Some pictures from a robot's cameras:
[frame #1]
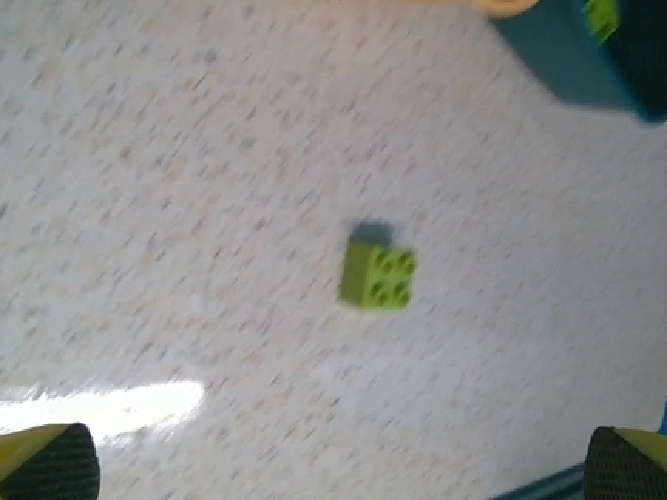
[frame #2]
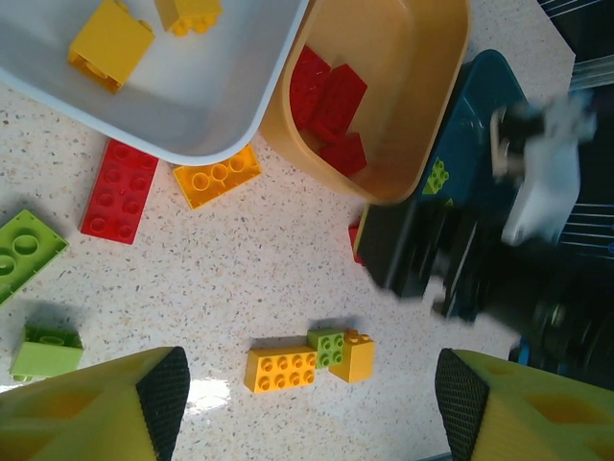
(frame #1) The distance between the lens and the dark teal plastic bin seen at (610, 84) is 0.319 meters.
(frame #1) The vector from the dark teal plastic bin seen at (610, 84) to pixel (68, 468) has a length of 0.323 meters.
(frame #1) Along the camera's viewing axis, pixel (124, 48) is 0.216 meters out.
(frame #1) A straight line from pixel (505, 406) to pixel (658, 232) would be 0.244 meters long.
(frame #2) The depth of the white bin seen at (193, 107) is 0.279 meters.
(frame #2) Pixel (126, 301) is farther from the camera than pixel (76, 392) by 0.196 meters.
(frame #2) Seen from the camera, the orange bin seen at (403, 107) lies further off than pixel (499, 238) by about 0.190 meters.
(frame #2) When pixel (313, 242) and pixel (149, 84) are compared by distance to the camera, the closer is pixel (149, 84).
